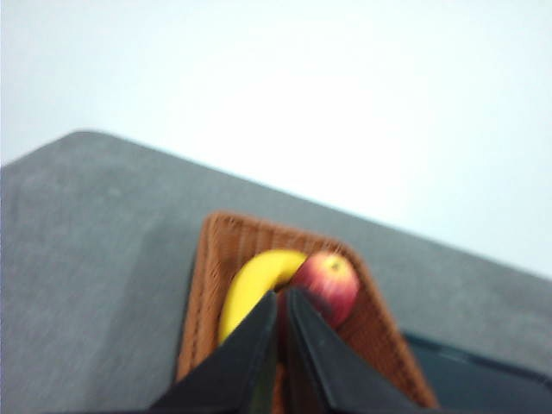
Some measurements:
Distance of pixel 475,183 relative to pixel 194,365 (centimeters)?
Answer: 73.2
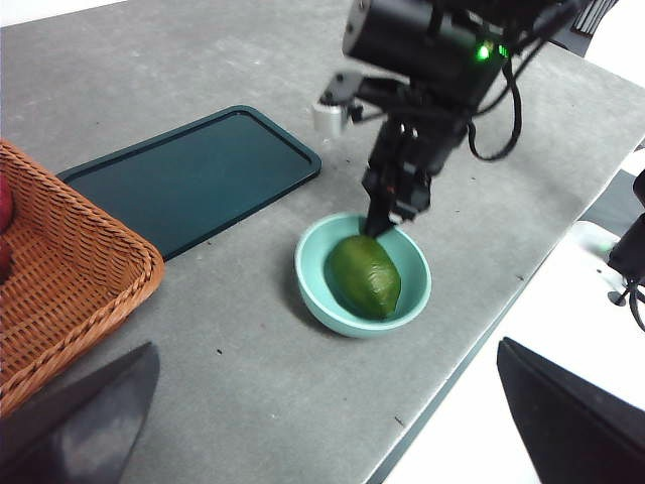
Distance of pixel 573,56 relative to pixel 268,45 (centimeters)?
Answer: 58.3
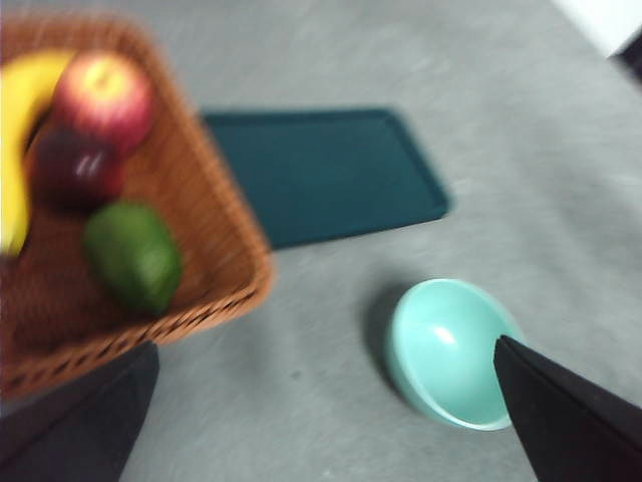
Distance of pixel 194,395 relative to pixel 352,172 (centimeters)?
Answer: 27.9
